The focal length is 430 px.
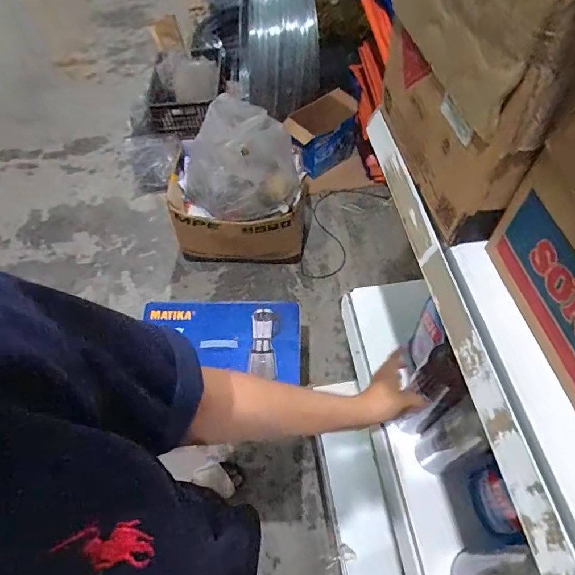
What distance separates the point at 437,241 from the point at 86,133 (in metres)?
2.15

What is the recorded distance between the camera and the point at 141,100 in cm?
178.2

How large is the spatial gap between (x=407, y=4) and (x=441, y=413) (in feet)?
1.56

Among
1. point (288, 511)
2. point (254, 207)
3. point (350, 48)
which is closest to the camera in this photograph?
point (288, 511)

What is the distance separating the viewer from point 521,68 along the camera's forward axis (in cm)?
25.3

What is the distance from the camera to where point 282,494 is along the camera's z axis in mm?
1197

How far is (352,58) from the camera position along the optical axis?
2.01 m

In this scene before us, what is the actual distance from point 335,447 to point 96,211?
1298mm

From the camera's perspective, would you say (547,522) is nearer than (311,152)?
Yes

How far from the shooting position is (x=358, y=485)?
1103mm

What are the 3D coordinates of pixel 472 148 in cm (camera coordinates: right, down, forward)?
(13.9, -10.4, 32.0)

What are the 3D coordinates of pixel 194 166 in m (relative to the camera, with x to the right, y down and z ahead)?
(-0.313, -0.407, 1.459)

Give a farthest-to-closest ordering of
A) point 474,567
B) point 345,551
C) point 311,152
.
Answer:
point 311,152 → point 345,551 → point 474,567

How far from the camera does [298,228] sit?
4.691ft

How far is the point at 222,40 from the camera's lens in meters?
1.99

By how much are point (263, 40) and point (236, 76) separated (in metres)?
0.48

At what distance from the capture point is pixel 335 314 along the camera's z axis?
1.47 m

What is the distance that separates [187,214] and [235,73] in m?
1.10

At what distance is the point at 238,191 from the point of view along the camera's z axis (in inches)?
50.34

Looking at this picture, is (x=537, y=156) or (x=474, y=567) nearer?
(x=537, y=156)

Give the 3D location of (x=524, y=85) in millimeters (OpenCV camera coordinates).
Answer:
(144, -123, 258)

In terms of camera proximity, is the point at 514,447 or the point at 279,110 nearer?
the point at 514,447

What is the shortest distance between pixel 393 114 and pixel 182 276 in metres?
1.23
